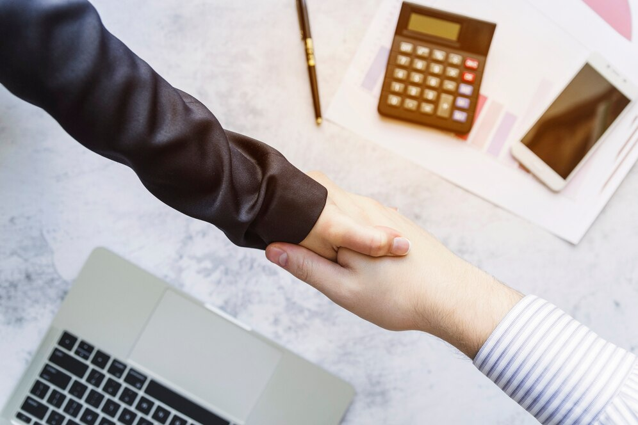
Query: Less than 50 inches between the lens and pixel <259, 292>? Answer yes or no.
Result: Yes.
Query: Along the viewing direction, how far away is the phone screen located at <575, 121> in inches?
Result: 35.2 inches.
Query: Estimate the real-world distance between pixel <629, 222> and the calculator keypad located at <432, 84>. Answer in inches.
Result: 10.0 inches.
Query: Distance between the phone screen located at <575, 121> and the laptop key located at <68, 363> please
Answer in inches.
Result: 22.7 inches.
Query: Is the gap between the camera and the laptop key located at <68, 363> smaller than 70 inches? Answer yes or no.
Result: Yes.
